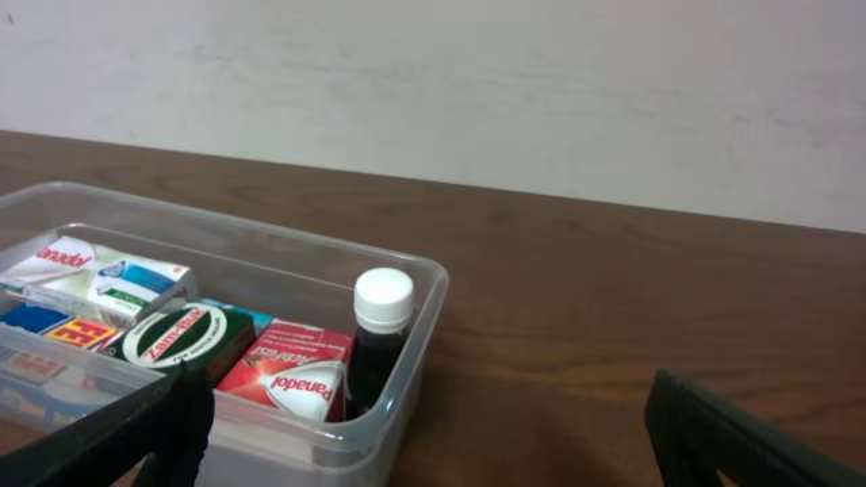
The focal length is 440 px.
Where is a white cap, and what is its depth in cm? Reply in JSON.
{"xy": [383, 286], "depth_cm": 21.6}
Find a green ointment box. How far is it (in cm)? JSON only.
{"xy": [203, 336], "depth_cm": 25.9}
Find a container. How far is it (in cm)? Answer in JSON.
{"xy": [280, 271], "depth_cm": 30.9}
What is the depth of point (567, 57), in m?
0.502
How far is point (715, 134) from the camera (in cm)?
52.4
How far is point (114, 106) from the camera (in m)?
0.624
